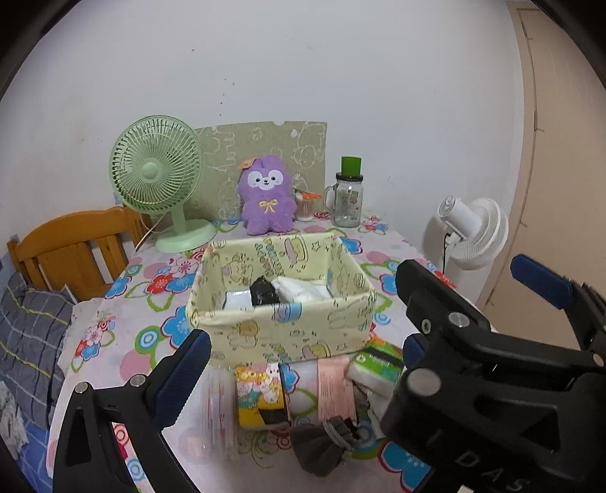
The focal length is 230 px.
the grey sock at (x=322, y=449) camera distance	15.1 centimetres
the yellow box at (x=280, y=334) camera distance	22.9 centimetres
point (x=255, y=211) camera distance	54.8 centimetres
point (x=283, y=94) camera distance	51.7 centimetres
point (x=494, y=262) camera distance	101.9 centimetres
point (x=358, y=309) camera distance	23.1 centimetres
